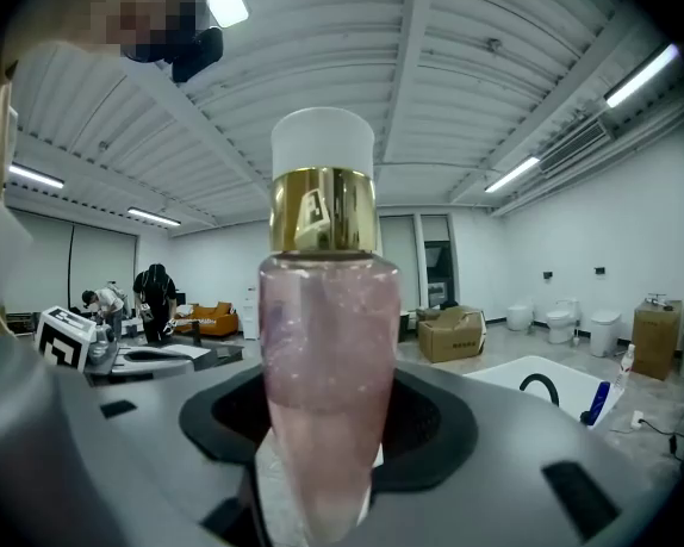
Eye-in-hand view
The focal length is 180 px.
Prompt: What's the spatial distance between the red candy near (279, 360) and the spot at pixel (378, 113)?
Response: I'd need a view that shows the red candy, and this one doesn't.

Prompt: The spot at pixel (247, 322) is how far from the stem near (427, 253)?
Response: I can't tell, because I don't see any stem.

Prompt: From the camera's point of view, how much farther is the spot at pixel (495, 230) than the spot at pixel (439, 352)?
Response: 132 cm

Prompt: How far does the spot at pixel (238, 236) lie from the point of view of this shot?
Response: 397 cm

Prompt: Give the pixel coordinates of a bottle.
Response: (327, 366)

